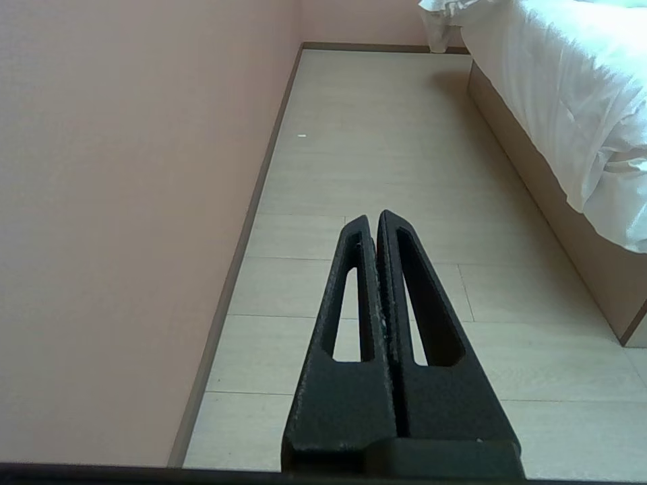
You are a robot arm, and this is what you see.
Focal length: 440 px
* **farther of the spot at pixel (335,79) and the spot at pixel (540,283):** the spot at pixel (335,79)
* **viewer distance to the spot at pixel (14,29):** 34.0 cm
* **the spot at pixel (634,96) camera depth:** 63.9 cm
* **the spot at pixel (14,29) → the spot at pixel (634,96) length:** 76.1 cm
* **the spot at pixel (507,382) depth estimate:** 85.1 cm
* **camera depth of the spot at pixel (300,237):** 120.6 cm
